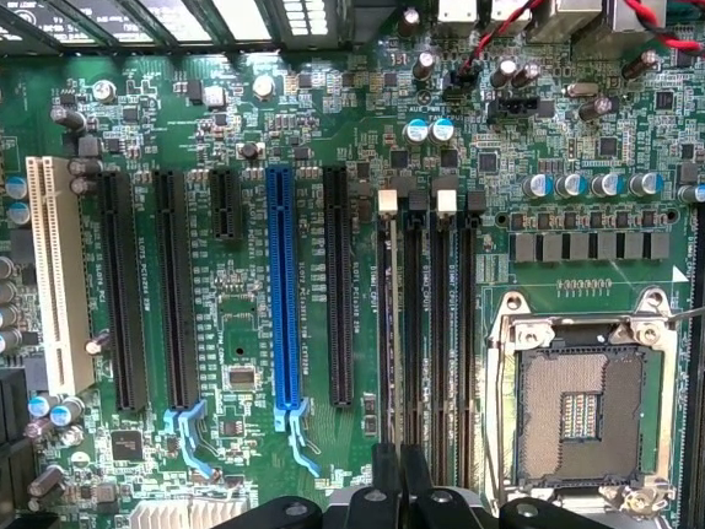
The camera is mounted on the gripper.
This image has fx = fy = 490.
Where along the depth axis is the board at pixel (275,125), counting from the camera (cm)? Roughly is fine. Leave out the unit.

18

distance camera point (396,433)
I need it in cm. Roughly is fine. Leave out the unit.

19

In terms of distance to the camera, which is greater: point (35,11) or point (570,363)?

point (570,363)

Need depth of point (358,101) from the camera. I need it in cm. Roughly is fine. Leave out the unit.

18

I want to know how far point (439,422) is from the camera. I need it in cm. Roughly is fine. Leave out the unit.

19

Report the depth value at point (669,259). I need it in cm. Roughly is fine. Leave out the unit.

19

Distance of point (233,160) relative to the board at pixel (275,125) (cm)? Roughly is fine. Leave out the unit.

2

